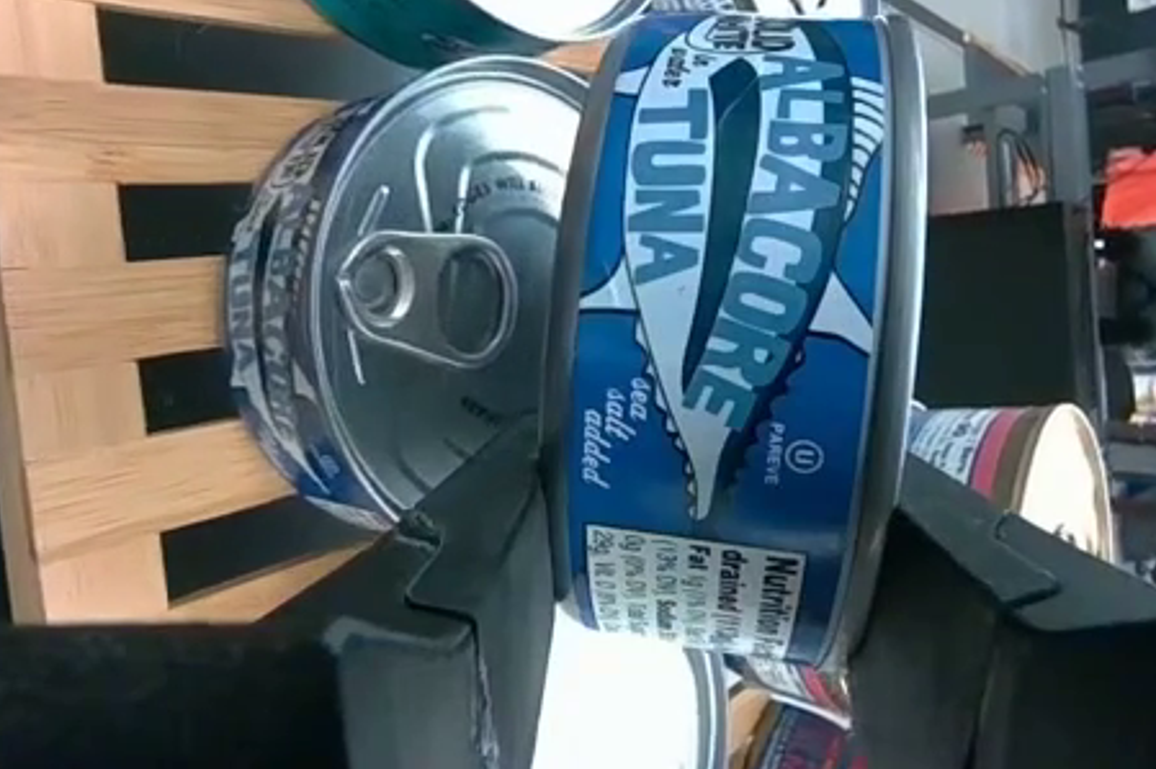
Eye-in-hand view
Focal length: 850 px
- After mirroring the image left-to-right, which would appear higher, the silver-lidded can at pixel <390, 266> or the pale wooden strip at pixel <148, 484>?
- The silver-lidded can
- To widen the gap between the pale wooden strip and the blue albacore tuna can at pixel <732, 338> by moving only the blue albacore tuna can at pixel <732, 338>, should it be shoved right or left in the image?
- Right
- If you cut the photo vertically between the pale wooden strip and the blue albacore tuna can at pixel <732, 338>, would the blue albacore tuna can at pixel <732, 338> be on the right-hand piece?
- Yes
- If this photo were printed on thin paper, held up to a light and viewed from the back, on which side would the silver-lidded can at pixel <390, 266> be: right or left?
- Right
